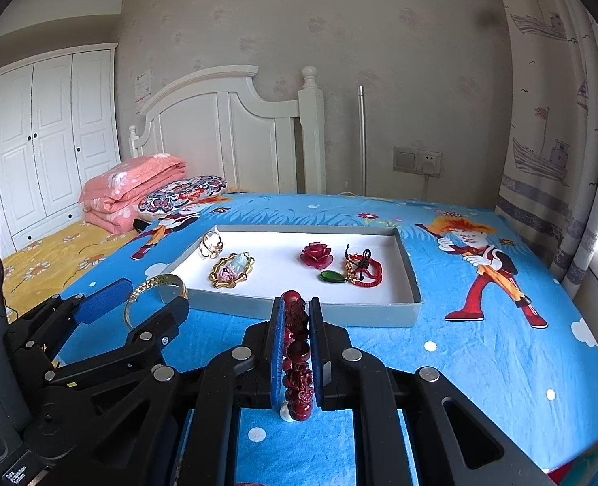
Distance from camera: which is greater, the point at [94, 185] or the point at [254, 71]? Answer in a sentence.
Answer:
The point at [94, 185] is farther.
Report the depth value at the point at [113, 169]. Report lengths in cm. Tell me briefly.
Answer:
Estimated at 116.4 cm.
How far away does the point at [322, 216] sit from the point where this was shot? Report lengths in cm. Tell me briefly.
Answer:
Estimated at 50.0 cm.
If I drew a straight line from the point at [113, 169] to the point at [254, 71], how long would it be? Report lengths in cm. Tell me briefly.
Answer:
Best guess: 101.4 cm.
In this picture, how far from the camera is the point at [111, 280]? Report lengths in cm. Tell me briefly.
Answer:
Looks like 32.2 cm.
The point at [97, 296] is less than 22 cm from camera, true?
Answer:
Yes
